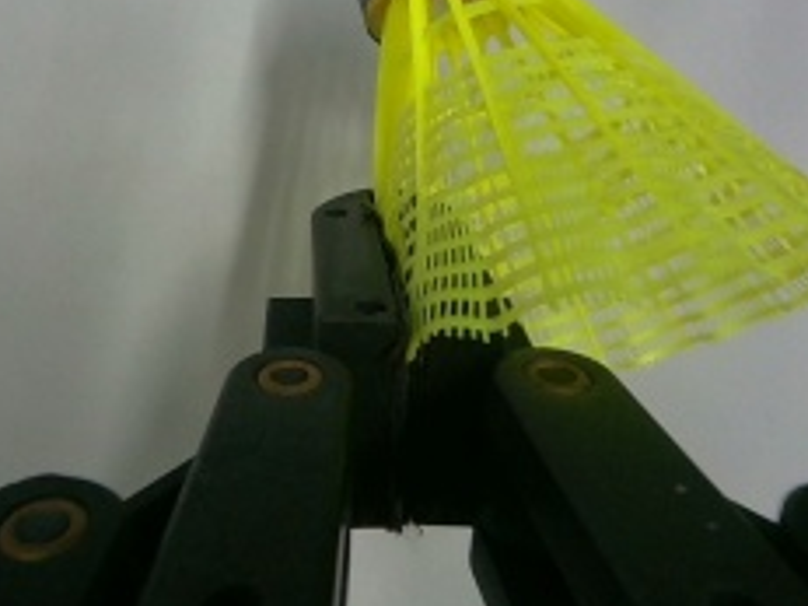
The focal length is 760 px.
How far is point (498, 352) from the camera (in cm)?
8.1
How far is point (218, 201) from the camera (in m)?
0.142
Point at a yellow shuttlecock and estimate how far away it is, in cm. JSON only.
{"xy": [603, 222], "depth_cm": 8.4}
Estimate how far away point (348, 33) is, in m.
0.150
